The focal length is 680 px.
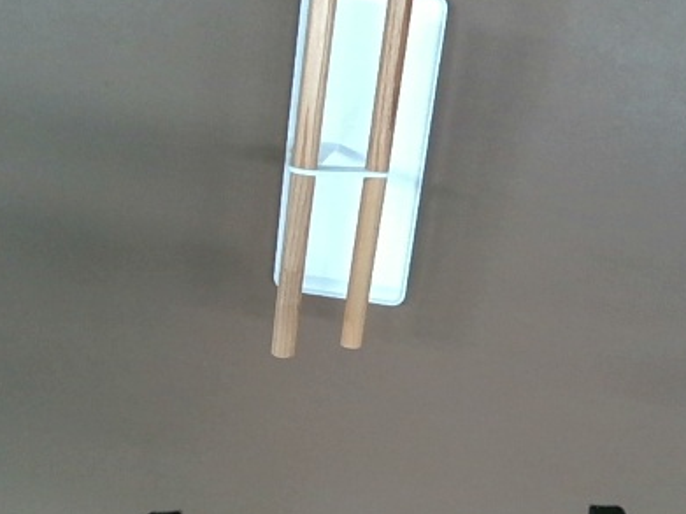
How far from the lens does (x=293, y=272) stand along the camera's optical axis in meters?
0.422

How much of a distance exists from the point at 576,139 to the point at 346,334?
0.757ft

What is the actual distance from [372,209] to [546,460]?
0.298 metres

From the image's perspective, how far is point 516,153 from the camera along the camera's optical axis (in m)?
0.513

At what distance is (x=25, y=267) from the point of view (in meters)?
0.583

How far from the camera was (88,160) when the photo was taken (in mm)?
555

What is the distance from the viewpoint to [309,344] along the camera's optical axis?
0.573 meters

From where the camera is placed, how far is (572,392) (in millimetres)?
556

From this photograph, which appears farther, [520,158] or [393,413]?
[393,413]

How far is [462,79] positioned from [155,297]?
30.1cm

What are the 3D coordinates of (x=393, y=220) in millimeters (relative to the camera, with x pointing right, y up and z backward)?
(41, 29, -532)

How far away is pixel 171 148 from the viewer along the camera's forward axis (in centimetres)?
54.5

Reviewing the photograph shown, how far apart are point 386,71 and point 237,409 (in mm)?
327

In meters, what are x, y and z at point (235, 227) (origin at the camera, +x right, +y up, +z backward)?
(-0.083, 0.024, -0.555)

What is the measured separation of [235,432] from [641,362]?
0.351 m

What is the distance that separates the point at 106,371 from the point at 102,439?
0.065 m

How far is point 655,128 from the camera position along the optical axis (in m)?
0.495

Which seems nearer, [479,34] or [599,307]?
[479,34]

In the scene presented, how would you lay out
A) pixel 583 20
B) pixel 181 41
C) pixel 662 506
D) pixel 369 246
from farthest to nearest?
pixel 662 506 → pixel 181 41 → pixel 583 20 → pixel 369 246

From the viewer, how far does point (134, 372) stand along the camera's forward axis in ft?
1.958

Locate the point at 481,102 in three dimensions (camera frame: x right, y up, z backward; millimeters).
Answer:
(105, 117, -507)

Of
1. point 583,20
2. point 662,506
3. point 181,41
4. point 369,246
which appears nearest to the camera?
point 369,246

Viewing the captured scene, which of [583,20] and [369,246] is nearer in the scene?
[369,246]
